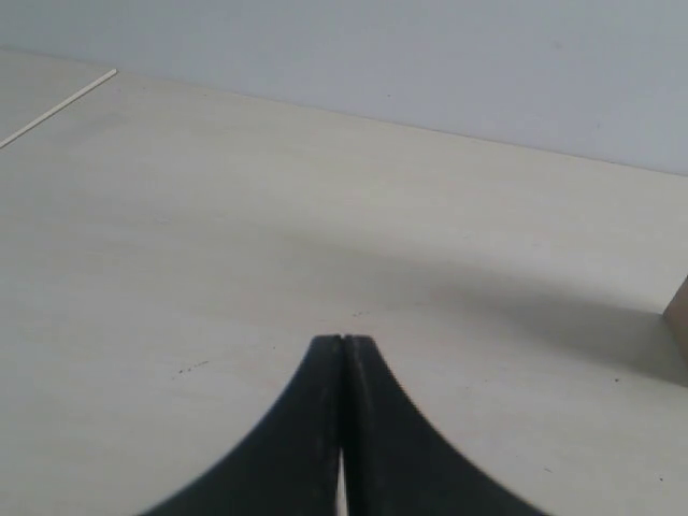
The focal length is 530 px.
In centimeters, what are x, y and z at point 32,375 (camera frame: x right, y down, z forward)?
(-17.7, 8.1, 30.7)

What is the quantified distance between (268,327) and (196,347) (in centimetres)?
4.8

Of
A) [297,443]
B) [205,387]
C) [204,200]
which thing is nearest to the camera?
[297,443]

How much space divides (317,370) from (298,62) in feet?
1.95

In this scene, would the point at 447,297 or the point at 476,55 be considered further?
the point at 476,55

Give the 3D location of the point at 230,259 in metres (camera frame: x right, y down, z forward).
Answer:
(-0.087, 0.020, 0.411)

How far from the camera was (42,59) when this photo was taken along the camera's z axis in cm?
67.9

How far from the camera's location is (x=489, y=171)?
1.934 feet

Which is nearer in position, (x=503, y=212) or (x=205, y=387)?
(x=205, y=387)

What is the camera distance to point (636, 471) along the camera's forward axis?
30.5 centimetres

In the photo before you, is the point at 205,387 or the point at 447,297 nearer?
the point at 205,387

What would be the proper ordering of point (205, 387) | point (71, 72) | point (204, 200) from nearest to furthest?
point (205, 387), point (204, 200), point (71, 72)

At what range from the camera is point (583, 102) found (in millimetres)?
616

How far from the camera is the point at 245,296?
380 millimetres

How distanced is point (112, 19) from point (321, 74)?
10.35 inches

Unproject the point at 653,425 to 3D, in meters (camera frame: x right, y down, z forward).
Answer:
(0.194, 0.119, 0.334)

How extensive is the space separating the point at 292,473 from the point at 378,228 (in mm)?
408

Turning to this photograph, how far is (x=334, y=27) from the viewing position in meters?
0.61

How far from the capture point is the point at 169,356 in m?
0.33

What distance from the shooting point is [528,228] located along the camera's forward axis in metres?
0.50

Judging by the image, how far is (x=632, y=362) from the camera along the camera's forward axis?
37.6 cm

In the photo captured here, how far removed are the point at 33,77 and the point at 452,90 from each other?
495 mm

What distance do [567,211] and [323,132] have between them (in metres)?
0.28
